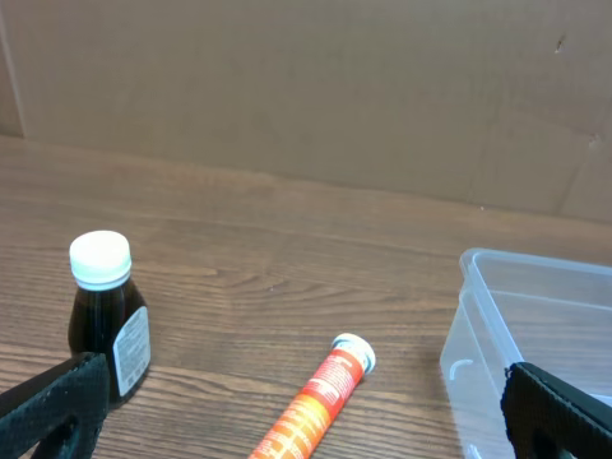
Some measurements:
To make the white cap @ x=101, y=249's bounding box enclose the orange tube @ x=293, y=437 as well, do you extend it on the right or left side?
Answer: right
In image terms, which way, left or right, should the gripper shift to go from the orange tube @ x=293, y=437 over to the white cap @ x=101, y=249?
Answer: left
